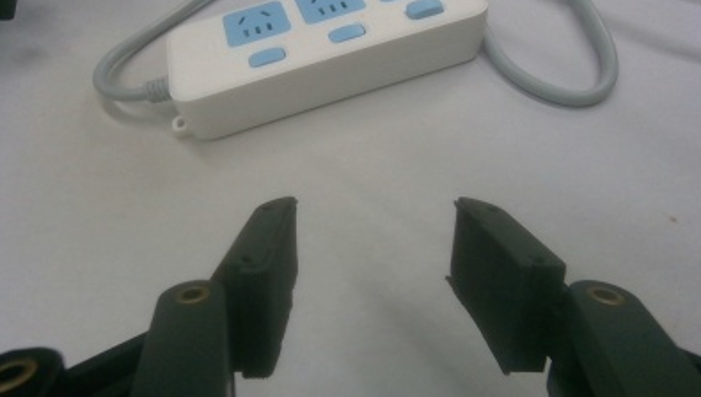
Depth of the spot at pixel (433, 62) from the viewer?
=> 20.8 centimeters
